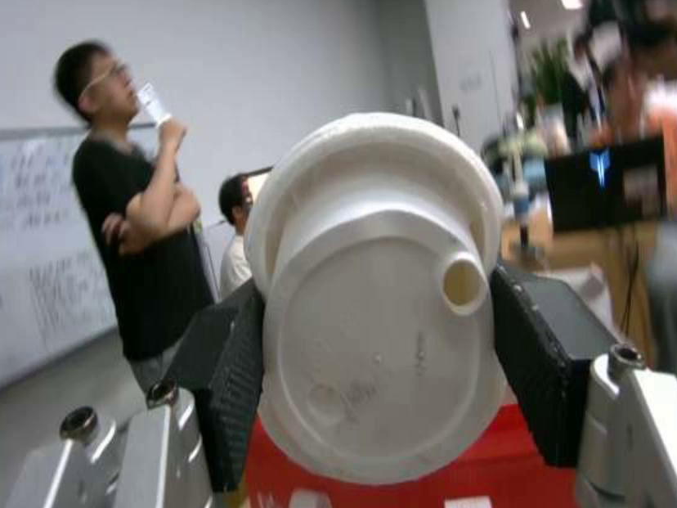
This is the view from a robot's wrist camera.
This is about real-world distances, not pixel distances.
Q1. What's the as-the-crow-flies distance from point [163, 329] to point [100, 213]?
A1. 0.34 metres

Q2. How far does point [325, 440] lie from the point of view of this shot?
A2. Depth: 0.11 metres.

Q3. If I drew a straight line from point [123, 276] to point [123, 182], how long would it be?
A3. Best guess: 0.23 metres.

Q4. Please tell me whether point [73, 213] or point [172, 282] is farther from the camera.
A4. point [73, 213]

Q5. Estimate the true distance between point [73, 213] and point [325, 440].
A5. The distance is about 2.43 metres.

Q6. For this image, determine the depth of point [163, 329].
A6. I'd say 1.33 metres.

